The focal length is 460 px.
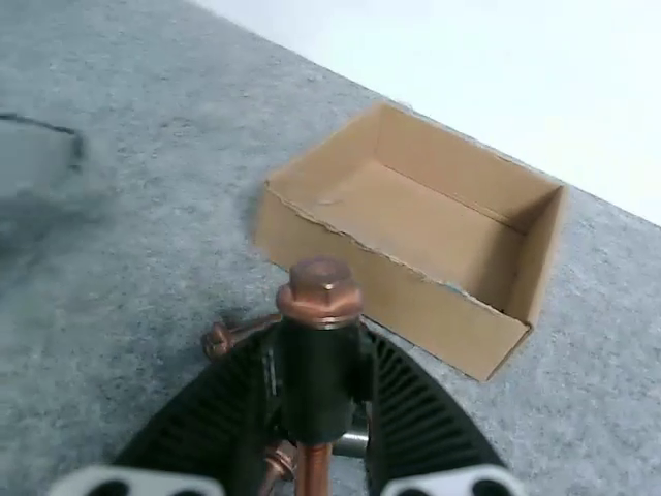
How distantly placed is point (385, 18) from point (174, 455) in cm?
44.6

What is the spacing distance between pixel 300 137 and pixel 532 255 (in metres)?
0.203

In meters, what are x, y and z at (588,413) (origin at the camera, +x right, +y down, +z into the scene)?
(0.129, 0.087, 0.246)

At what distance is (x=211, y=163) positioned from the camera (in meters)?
0.331

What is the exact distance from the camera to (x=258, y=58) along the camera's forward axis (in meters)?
0.477

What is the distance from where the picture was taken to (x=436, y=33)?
425 millimetres

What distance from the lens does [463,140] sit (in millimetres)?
334

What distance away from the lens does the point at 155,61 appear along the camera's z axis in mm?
422

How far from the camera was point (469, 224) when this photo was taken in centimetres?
34.4

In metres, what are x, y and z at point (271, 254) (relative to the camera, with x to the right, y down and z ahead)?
(-0.042, 0.004, 0.270)

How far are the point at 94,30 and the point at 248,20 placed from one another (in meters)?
0.159

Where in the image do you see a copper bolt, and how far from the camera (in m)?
(321,290), 0.106 m

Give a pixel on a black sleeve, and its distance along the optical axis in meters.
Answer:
(315, 397), 0.115 meters

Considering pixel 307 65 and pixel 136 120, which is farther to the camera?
pixel 307 65

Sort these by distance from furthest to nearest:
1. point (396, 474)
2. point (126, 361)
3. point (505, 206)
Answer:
point (505, 206)
point (126, 361)
point (396, 474)

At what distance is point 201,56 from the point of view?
45.0 centimetres

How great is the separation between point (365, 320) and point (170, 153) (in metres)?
0.185

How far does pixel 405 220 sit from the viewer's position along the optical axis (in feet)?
1.081

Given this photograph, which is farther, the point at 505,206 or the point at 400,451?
the point at 505,206
